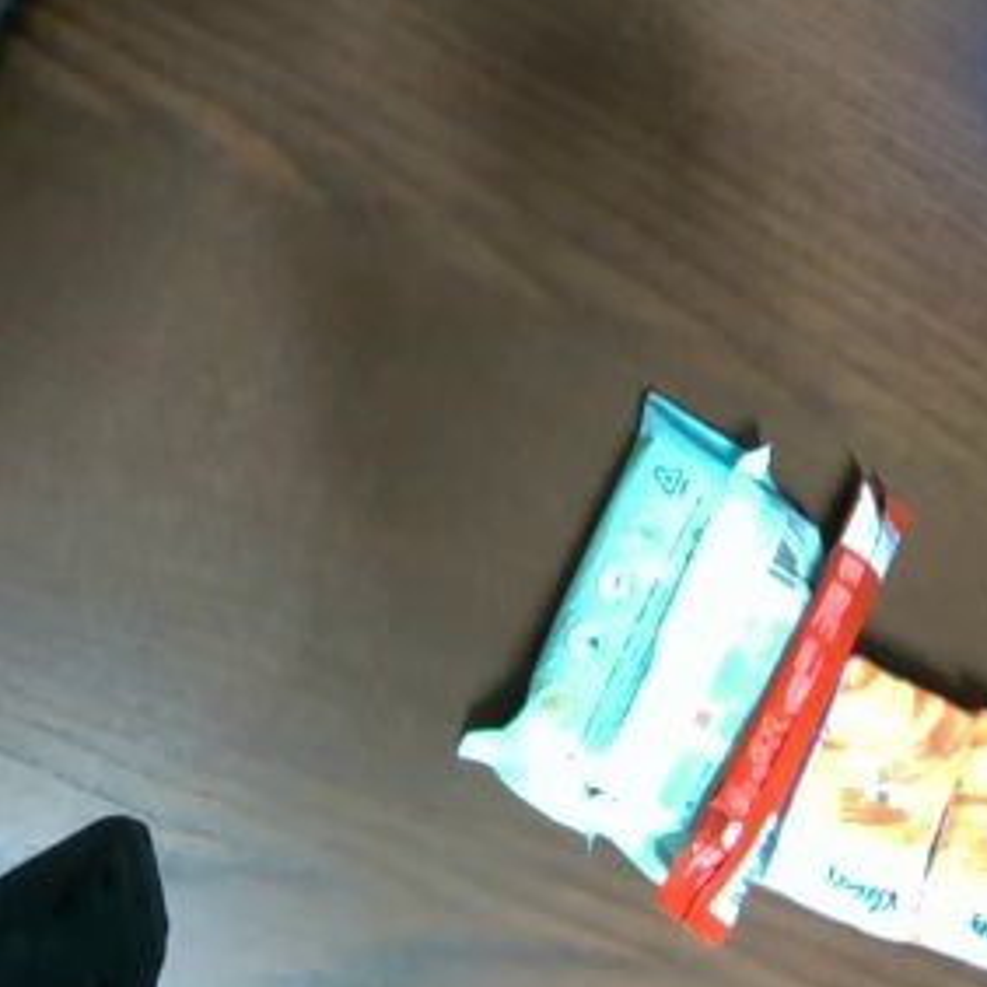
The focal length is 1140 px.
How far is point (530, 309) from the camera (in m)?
0.357
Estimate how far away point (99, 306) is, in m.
0.317
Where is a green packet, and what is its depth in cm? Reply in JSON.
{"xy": [694, 582], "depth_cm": 33.8}
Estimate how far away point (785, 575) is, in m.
0.348
